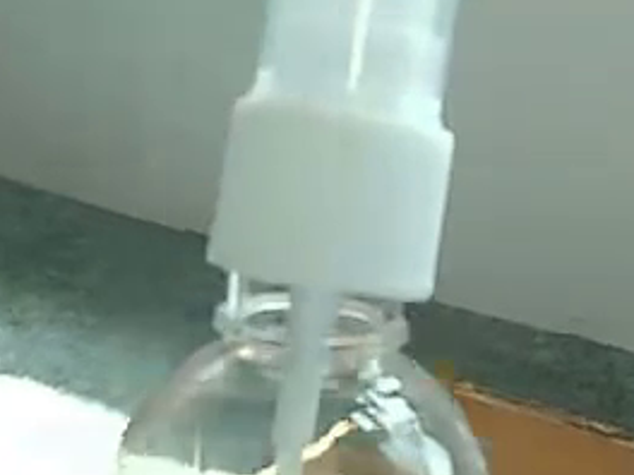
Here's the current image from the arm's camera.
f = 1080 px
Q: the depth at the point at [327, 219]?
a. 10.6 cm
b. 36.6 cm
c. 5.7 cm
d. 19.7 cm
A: a
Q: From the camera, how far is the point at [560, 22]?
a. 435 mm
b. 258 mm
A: a
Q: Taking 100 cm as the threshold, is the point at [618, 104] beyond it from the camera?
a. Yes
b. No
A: b
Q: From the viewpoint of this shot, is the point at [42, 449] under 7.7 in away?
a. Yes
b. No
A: b
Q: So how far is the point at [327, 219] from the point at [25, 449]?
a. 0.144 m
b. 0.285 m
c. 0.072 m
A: b
